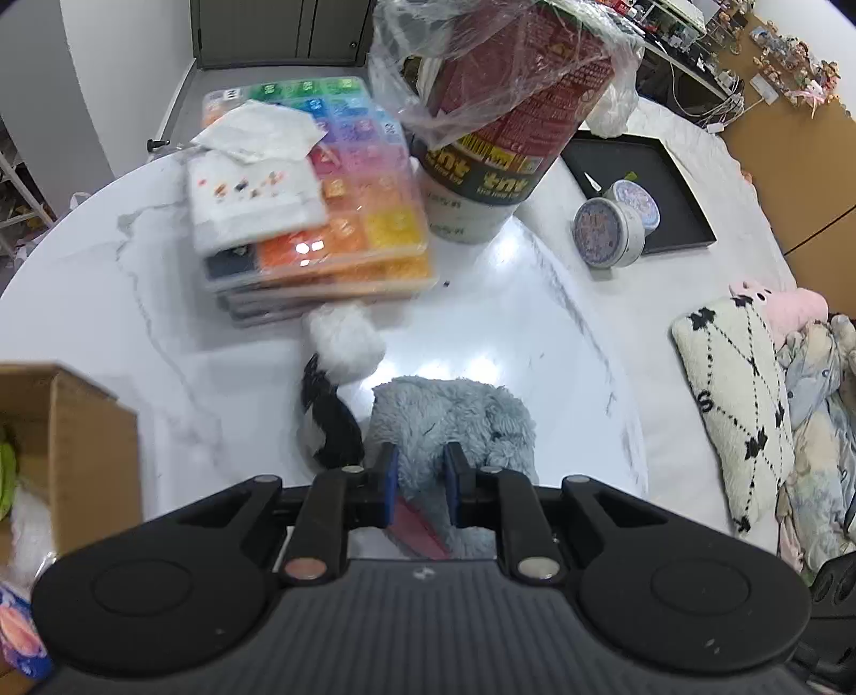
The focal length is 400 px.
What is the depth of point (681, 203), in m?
0.85
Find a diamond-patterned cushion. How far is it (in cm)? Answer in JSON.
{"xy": [723, 341], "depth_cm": 67.3}
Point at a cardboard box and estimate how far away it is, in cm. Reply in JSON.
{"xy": [90, 442], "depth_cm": 12.3}
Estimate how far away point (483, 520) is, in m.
0.10
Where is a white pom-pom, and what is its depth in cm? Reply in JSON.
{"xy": [349, 346], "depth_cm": 22.3}
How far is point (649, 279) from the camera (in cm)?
74.0
